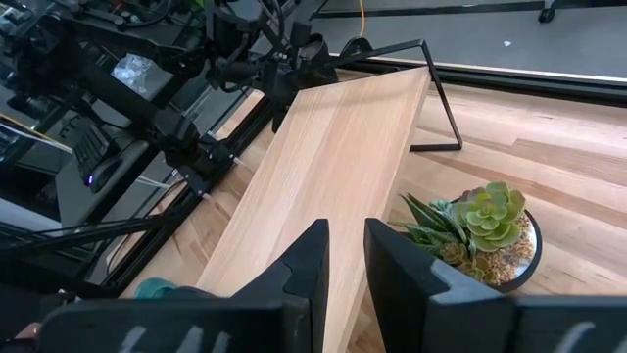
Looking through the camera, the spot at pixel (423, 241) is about 29 centimetres away.
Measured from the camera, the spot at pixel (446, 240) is 28 centimetres away.
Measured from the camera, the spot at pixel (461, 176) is 42 centimetres away.
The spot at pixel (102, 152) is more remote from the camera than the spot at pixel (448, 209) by 73 centimetres.
